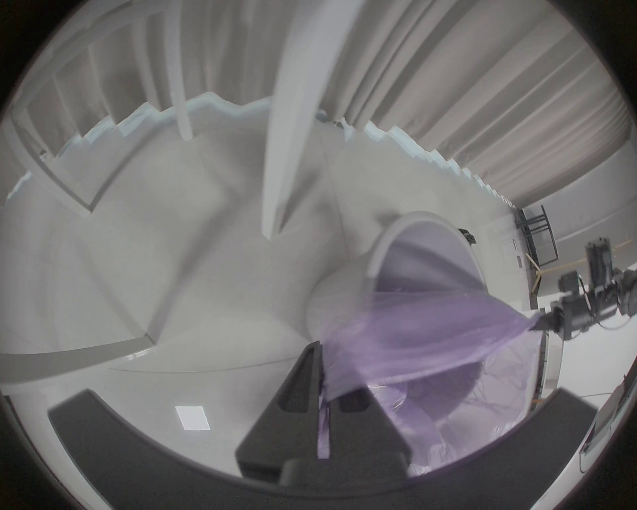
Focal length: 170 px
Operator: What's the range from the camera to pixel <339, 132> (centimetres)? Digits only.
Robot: 52.7
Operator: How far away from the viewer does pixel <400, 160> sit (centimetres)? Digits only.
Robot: 60.4
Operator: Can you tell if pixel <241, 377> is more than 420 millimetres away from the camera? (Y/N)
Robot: N.
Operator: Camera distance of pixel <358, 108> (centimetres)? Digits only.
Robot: 44.3
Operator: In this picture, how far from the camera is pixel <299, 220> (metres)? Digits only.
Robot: 0.381
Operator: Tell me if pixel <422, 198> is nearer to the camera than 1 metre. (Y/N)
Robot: Y.
